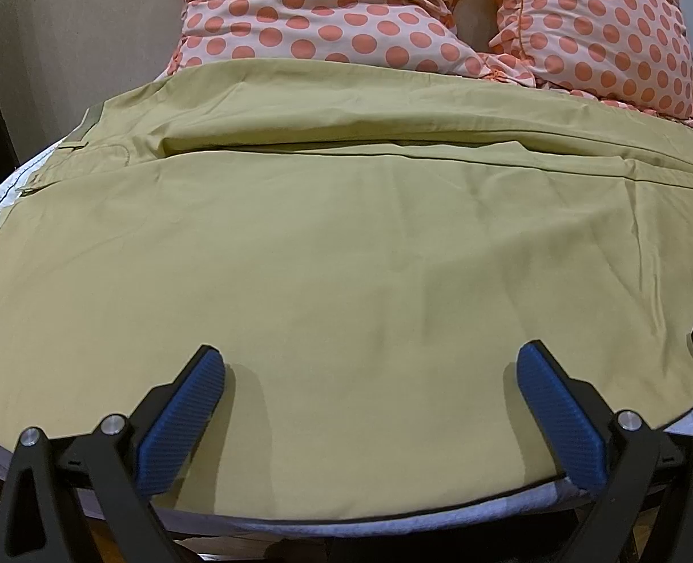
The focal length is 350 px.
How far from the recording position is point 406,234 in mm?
156

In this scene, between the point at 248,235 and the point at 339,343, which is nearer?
the point at 339,343

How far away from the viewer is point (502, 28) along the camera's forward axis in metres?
0.391

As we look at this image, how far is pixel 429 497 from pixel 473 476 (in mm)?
14

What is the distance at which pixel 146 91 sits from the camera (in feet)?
1.150

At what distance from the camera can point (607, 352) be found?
0.106 metres

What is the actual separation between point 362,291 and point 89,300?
0.430ft

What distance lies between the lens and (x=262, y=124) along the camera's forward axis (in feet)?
0.732

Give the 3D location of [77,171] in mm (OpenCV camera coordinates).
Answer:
(-242, -90, 234)

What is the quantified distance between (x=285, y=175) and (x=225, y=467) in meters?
0.162

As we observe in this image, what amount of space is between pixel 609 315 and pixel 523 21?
1.527 ft

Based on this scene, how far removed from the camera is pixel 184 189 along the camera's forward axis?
0.195 meters

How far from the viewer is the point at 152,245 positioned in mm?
162

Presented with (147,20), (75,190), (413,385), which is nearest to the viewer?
(413,385)

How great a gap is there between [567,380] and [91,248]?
0.738ft

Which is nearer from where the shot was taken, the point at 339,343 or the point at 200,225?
the point at 339,343

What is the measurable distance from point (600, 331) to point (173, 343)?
0.548 feet

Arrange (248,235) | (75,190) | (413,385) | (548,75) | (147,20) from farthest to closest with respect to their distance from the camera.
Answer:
(147,20) > (548,75) > (75,190) > (248,235) > (413,385)

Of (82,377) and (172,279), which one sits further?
(172,279)

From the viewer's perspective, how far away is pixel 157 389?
0.085 metres

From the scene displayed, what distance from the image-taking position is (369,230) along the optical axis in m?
0.160

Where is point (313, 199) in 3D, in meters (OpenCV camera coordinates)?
(-0.018, -0.043, 0.181)

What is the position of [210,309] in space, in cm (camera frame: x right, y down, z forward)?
(-5.4, 1.2, 13.4)
